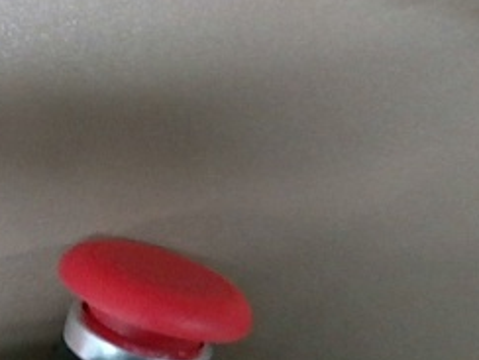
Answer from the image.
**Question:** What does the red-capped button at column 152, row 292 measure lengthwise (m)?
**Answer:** Somewhere around 0.041 m.

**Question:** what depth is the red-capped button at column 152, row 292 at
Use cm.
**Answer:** The red-capped button at column 152, row 292 sits about 14.8 cm away.

